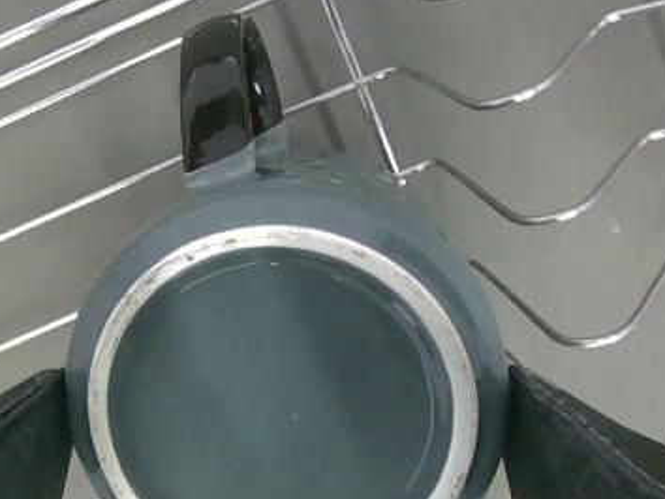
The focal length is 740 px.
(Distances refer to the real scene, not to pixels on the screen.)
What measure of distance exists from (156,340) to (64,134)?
0.129m

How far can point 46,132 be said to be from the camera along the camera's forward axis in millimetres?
233

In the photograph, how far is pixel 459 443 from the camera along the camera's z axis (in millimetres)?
129

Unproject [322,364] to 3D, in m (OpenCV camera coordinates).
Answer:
(-0.002, 0.021, 0.131)

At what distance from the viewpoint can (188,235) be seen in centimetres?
12.7

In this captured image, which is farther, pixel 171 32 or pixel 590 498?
pixel 171 32

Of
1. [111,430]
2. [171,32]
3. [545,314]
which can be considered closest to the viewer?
[111,430]

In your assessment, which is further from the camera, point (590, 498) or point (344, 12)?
point (344, 12)

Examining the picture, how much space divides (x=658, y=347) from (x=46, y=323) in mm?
209

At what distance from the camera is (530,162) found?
0.806 feet

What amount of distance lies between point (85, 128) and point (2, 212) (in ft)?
0.130

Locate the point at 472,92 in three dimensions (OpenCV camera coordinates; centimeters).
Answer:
(4.4, -5.0, 24.2)

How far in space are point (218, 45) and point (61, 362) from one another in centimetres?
13.8

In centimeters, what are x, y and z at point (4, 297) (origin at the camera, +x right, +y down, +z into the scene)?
(-11.1, 1.6, 23.9)

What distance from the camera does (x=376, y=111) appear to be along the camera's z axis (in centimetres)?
24.0

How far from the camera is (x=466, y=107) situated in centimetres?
24.2

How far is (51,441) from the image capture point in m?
0.128

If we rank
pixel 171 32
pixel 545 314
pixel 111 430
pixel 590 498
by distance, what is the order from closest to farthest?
pixel 590 498 → pixel 111 430 → pixel 171 32 → pixel 545 314

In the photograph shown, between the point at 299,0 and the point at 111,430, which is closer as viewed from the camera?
the point at 111,430

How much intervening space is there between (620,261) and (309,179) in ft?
0.523

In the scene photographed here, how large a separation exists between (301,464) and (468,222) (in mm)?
134

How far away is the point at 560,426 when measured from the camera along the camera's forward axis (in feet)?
0.378

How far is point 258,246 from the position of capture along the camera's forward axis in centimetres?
12.6
